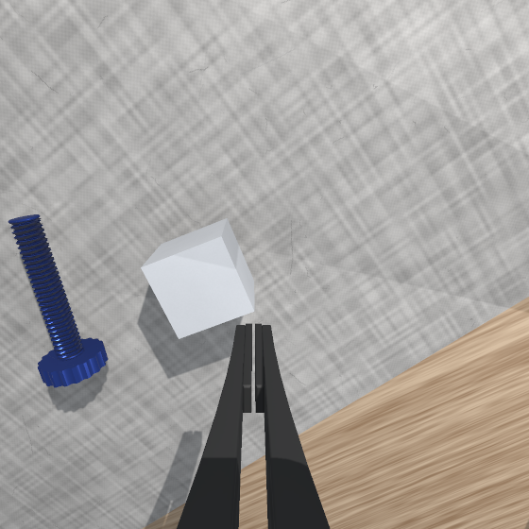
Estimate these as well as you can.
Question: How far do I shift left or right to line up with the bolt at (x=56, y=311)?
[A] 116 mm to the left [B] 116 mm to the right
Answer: [A]

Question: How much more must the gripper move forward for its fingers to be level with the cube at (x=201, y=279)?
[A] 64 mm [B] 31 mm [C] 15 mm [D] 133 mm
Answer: [A]

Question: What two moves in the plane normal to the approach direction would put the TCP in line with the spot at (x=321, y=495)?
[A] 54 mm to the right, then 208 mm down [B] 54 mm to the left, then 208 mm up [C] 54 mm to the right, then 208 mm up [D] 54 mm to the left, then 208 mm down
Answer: [A]

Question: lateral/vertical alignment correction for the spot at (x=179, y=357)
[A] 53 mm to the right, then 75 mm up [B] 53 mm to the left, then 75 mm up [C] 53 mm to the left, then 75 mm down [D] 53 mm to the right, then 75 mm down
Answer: [C]

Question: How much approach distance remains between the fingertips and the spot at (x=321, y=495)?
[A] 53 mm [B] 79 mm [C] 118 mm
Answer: [C]

